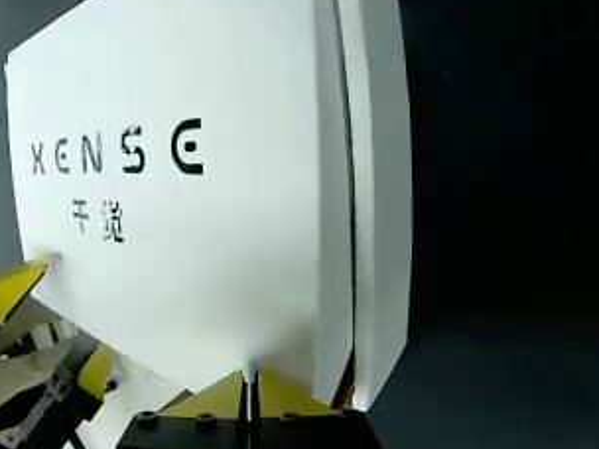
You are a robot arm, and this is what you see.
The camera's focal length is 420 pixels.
Could you tell me how far apart the point at (432, 73) and the point at (440, 24) really are? [cm]
1.5cm.
Tell me the distance from the viewpoint to the point at (131, 91).
[A] 2.5cm
[B] 1.2cm
[C] 5.1cm
[D] 10.4cm
D
I want to know how far the point at (353, 316) is from the camera.
[A] 9.7cm
[B] 19.7cm
[C] 40.0cm
[D] 81.4cm
A
Range to the point at (402, 101)?
[A] 10.0cm
[B] 6.8cm
A
Let me know the depth of the point at (369, 321).
[A] 6.6cm
[B] 9.7cm
[C] 4.5cm
[D] 14.3cm
B
How far off is the point at (432, 73) from whoever took this picture?
[A] 11.4cm
[B] 5.3cm
[C] 24.3cm
A
